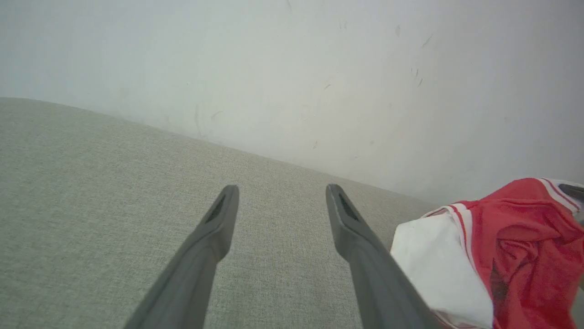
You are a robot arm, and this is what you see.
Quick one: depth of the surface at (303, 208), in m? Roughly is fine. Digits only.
0.27
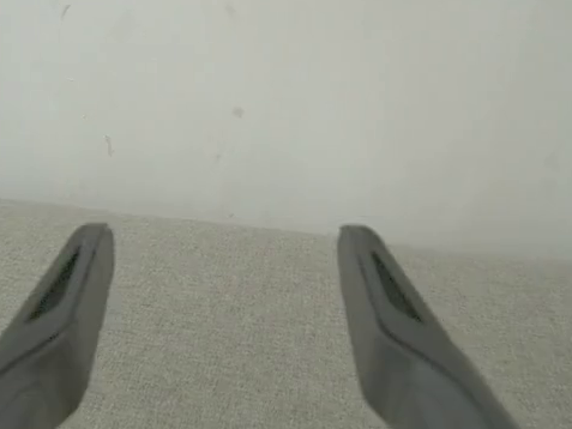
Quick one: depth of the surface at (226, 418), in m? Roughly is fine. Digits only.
0.28
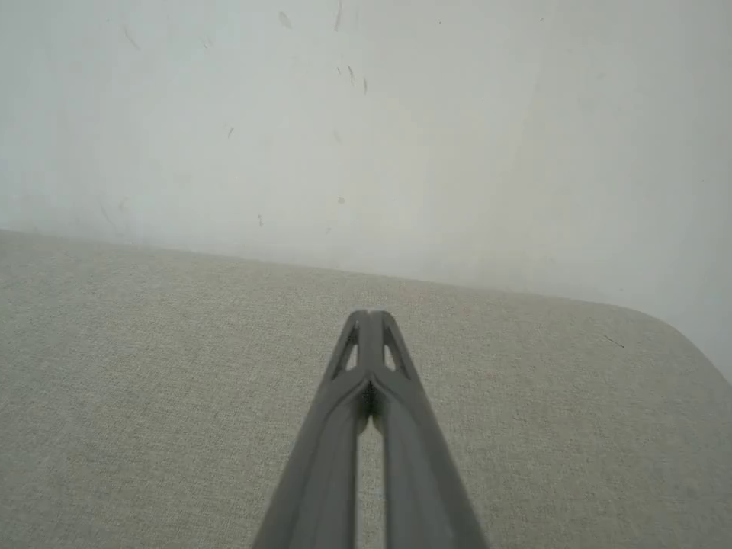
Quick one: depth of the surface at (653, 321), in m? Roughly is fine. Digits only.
0.45
